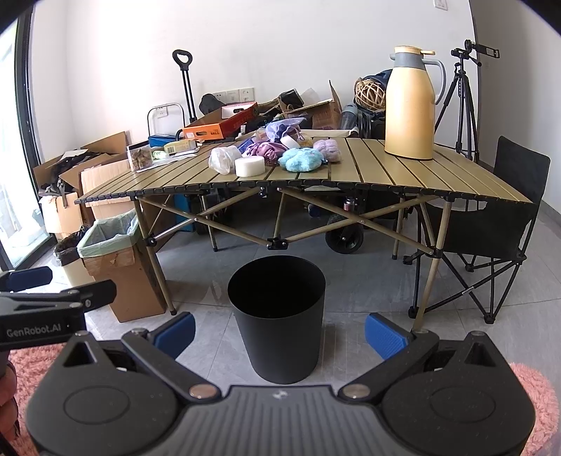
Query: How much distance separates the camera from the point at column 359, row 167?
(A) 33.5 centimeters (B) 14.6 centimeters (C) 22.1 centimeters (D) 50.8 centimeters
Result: D
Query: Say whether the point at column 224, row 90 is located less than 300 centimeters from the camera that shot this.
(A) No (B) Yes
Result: B
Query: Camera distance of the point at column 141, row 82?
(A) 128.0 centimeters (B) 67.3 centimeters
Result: A
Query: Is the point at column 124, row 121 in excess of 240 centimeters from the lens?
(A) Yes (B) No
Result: B
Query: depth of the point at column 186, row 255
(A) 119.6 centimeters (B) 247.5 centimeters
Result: A
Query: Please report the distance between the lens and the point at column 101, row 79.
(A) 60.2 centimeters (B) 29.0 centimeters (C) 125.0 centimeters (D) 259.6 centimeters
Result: C
